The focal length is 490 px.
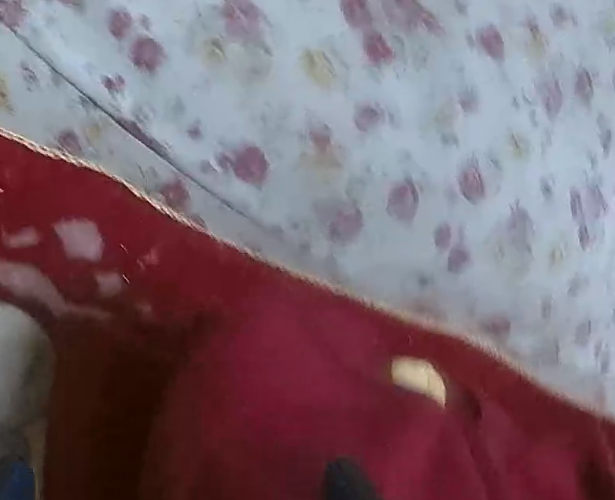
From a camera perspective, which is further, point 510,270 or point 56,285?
point 510,270

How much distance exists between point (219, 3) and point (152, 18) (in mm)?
43

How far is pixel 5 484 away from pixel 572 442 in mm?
514

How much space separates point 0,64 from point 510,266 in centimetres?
40.4

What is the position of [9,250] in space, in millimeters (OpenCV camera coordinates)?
(-140, -4, 199)

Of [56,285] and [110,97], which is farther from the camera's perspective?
[110,97]

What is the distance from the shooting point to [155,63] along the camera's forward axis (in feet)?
0.89

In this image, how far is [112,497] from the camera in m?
0.13

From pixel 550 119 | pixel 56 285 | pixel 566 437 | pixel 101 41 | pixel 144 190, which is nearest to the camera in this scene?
pixel 56 285

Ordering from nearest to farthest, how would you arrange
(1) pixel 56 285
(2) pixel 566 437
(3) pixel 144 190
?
1. (1) pixel 56 285
2. (3) pixel 144 190
3. (2) pixel 566 437

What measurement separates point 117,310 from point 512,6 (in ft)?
1.18

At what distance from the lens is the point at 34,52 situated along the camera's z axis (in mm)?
247

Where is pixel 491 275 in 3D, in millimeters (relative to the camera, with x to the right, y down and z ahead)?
(154, 15, 382)

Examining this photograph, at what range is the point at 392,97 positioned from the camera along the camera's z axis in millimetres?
319

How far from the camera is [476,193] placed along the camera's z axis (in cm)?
35.5

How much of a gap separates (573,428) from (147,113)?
1.634ft

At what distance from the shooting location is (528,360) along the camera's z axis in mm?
430

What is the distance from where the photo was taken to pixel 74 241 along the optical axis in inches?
8.71

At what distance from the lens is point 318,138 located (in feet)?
1.03

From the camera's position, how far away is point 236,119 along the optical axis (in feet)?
0.97

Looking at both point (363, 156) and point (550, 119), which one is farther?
point (550, 119)

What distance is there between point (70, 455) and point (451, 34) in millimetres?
346

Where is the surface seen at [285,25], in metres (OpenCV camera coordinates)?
(-0.006, -0.146, 0.291)
